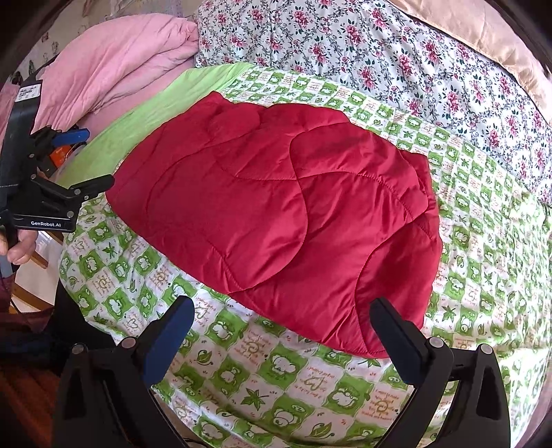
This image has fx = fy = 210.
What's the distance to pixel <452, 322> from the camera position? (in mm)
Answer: It's 191 millimeters away.
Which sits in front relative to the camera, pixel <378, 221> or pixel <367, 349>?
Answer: Going with pixel <367, 349>.
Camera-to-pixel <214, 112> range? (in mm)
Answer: Depth: 326 millimeters.
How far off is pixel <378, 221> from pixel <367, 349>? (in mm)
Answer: Somewhere around 125 millimeters.
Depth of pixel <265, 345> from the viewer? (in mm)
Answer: About 213 millimeters.
